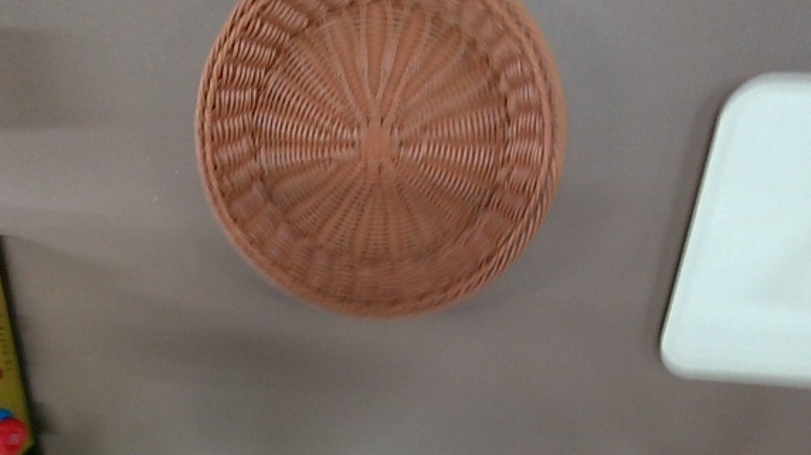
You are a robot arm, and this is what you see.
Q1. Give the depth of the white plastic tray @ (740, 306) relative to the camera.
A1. roughly 0.505 m

